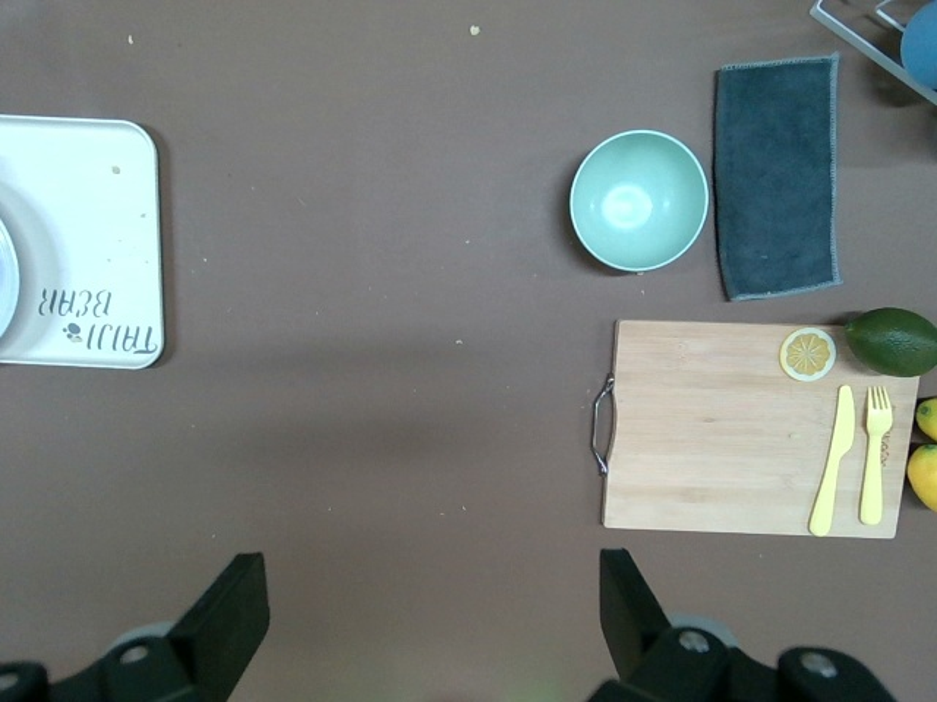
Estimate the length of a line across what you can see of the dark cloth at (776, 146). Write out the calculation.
True size ≈ 23.6 cm
Edges: (775, 61), (778, 295)
Size in the image = √((778 − 775)² + (295 − 61)²) = 234 px
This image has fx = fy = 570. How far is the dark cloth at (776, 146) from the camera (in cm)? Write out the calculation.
Distance = focal length × true size ÷ size in the image = 570 × 23.6 ÷ 234 = 57.5 cm
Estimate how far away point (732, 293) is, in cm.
60.1
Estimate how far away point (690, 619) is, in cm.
66.3
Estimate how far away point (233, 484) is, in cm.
65.2
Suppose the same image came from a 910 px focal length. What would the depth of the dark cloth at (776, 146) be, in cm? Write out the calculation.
Distance = focal length × true size ÷ size in the image = 910 × 23.6 ÷ 234 = 91.8 cm
